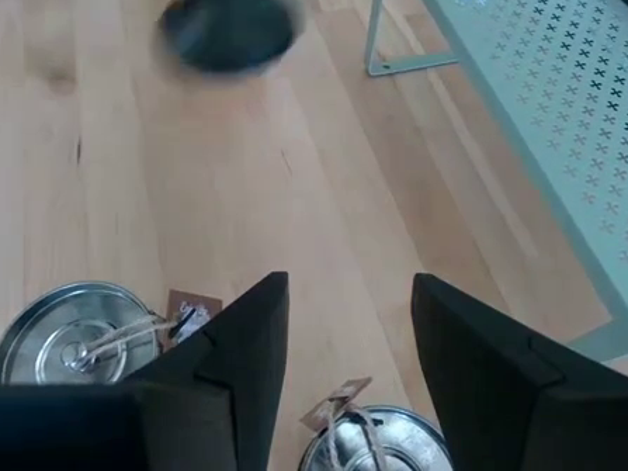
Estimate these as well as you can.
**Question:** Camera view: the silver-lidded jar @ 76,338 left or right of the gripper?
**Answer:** Left

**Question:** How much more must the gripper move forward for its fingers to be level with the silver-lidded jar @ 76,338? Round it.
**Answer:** Roughly 9 centimeters

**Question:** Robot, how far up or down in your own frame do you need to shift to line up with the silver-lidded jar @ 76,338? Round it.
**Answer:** Down 8 centimeters

